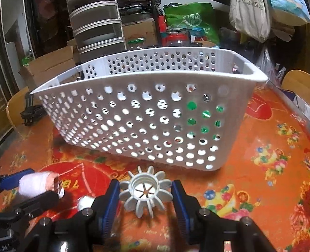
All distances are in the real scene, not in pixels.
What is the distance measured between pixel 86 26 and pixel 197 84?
25.56 inches

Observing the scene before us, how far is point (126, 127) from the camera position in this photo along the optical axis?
0.146 meters

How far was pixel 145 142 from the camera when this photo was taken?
0.156 m

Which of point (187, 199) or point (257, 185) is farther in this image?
point (257, 185)

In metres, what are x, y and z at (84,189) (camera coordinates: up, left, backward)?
(-0.083, 0.094, -0.167)

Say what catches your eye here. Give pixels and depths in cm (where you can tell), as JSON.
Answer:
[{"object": "basket", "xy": [147, 77], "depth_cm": 10.3}, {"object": "roll", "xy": [34, 183], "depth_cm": 11.3}, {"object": "green bag", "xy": [193, 20]}]

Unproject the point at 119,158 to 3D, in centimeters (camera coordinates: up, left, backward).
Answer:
(-4.7, 5.2, -20.8)

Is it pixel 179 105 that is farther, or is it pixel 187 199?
pixel 179 105

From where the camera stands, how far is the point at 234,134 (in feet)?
0.404

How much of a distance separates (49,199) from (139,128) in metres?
0.117

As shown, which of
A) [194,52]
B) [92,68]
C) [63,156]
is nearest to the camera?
[63,156]

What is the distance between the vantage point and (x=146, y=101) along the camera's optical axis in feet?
0.387

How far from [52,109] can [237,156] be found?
10.78 inches

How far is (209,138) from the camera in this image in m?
0.126

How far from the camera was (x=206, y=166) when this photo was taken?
0.506 ft

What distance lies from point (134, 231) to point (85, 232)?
92mm

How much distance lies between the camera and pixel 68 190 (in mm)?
166

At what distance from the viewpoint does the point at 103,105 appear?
0.134 metres
